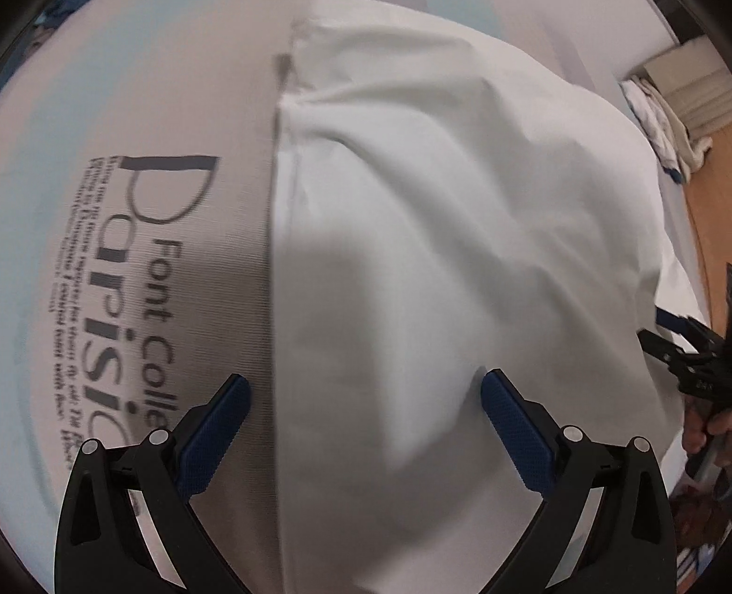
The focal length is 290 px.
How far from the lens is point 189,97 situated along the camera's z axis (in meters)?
0.12

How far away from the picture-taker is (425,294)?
4.98 inches

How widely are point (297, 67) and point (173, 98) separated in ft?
0.27

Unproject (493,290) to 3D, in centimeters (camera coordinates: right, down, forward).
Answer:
(6.4, -0.3, 13.5)

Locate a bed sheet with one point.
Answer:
[133,132]

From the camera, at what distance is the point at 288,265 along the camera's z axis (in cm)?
11.7

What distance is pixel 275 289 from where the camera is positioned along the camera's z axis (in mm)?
113

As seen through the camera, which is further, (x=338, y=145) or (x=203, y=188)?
(x=338, y=145)

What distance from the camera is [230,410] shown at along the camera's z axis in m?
0.09

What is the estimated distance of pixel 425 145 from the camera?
0.14 m

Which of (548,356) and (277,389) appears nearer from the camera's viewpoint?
(277,389)

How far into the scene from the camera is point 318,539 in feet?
0.31

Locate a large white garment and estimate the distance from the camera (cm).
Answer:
(460, 254), 13.3 cm

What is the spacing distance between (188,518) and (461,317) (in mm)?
127

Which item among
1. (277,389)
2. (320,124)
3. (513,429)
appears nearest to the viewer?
(513,429)

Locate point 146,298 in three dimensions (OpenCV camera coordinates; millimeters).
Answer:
(-92, 0, 95)

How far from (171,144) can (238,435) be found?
145mm

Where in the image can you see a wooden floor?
[713, 226]

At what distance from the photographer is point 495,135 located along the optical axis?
0.516 feet

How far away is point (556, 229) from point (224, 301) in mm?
191
